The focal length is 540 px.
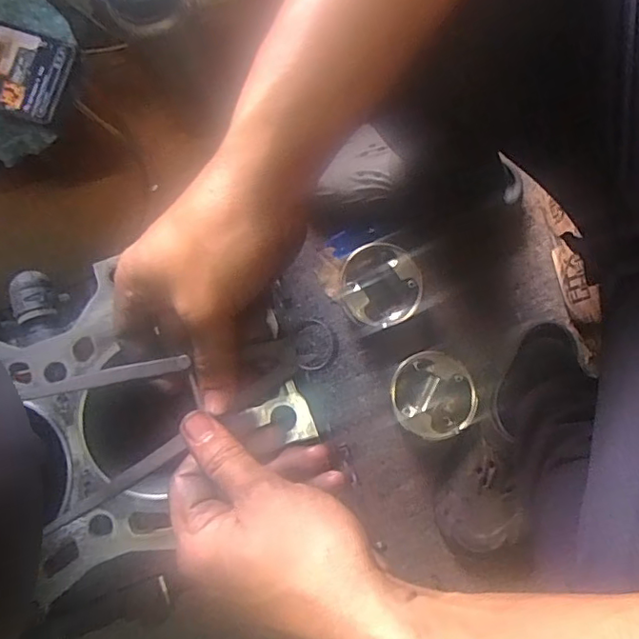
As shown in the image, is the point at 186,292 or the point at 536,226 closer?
the point at 186,292

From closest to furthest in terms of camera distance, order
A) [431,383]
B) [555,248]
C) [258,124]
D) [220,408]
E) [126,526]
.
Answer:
[258,124] → [220,408] → [126,526] → [431,383] → [555,248]

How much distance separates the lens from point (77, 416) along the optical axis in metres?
0.340

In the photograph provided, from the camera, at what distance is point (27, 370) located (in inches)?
13.46

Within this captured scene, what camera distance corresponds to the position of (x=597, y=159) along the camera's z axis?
14.60 inches

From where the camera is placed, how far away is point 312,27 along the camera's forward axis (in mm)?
243

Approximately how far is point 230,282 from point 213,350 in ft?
0.128

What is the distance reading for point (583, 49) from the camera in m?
0.351

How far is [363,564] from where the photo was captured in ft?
0.779

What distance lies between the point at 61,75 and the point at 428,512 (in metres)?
0.579

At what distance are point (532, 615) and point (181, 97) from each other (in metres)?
0.685

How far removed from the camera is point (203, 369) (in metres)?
0.283

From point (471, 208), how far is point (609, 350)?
31.9 centimetres

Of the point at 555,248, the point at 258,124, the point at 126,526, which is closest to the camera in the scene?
the point at 258,124

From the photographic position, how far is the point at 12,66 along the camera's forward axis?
1.579 feet

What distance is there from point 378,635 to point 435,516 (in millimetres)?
417

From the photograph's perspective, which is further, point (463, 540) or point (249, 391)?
point (463, 540)

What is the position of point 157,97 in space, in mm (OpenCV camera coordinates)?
(-209, -290, 702)

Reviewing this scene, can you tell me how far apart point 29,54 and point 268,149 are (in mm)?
358

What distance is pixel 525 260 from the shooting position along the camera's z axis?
65.9cm

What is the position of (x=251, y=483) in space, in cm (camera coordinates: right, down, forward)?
(-3.0, 7.4, 25.5)

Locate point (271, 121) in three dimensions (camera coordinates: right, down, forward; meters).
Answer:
(-0.022, -0.093, 0.249)

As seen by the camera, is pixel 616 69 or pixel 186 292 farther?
pixel 616 69
